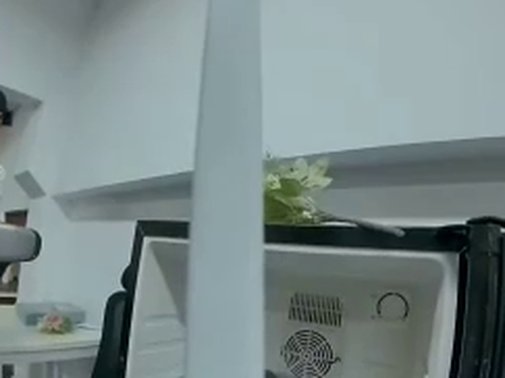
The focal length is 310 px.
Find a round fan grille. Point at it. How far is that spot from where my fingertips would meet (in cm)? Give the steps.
Where the fingertips would meet: pixel (229, 372), depth: about 10.7 cm
Round fan grille: pixel (308, 352), depth: about 47.8 cm
Forward = object depth - fingertip depth = 47.8 - 10.7 = 37.1 cm
Right of the fingertips: about 10.3 cm
Down from the fingertips: about 15.1 cm
Distance = sqrt(forward^2 + right^2 + down^2) = sqrt(37.1^2 + 10.3^2 + 15.1^2) = 41.4 cm
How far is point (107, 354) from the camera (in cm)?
111.7
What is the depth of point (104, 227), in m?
1.549
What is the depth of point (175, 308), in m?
0.453
